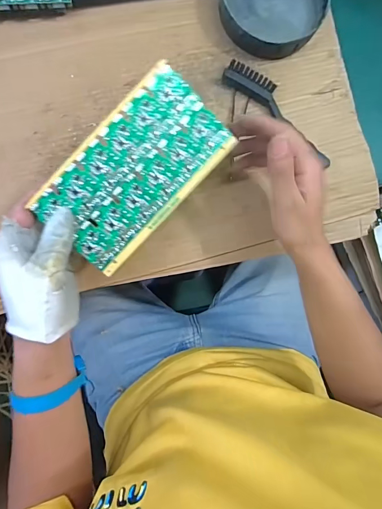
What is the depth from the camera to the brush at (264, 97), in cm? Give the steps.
Edges: (222, 73), (330, 162)
Real span across the line of sight ≈ 17.1 cm
Span in the image = sqrt((330 - 222)^2 + (162 - 73)^2) = 140 px
Focal length ≈ 350 px
Distance from the camera = focal length * real span / span in the image = 350 * 17.1 / 140 = 42.8 cm
